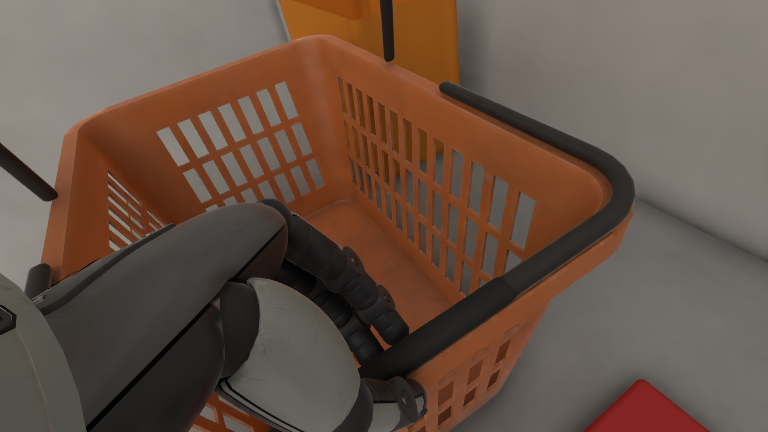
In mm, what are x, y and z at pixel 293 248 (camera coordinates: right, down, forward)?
(-29, 10, 122)

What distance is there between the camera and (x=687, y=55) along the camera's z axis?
371 millimetres

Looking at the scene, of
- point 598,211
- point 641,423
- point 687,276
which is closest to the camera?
point 598,211

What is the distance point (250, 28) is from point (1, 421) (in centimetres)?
150.9

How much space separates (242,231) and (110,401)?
0.149ft

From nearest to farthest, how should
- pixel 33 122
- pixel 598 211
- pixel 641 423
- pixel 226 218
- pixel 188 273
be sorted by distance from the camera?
pixel 188 273 → pixel 226 218 → pixel 598 211 → pixel 641 423 → pixel 33 122

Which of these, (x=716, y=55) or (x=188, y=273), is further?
(x=716, y=55)

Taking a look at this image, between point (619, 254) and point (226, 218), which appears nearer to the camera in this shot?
point (226, 218)

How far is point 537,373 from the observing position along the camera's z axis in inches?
13.97

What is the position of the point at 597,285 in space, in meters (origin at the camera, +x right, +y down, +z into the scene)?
(0.231, 0.075, 0.410)

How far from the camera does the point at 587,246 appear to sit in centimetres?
16.4

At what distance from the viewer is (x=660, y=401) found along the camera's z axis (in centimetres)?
30.0

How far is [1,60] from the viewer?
1032 mm

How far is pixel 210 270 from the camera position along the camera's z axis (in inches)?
2.83

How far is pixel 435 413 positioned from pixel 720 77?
0.399m

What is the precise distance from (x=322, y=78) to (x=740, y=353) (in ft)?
1.689

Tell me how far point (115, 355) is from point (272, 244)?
0.154 ft

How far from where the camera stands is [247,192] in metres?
0.650

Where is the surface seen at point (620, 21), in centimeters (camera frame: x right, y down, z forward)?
(25.4, -20.9, 40.8)

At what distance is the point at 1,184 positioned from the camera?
3.834 feet

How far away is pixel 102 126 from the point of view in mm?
397

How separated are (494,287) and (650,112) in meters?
0.403
